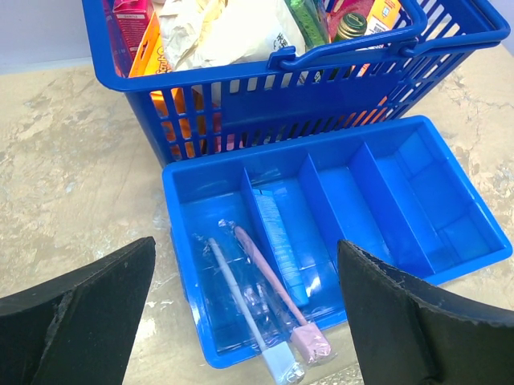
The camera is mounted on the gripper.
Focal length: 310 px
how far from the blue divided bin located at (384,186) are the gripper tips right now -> ~28.8 cm
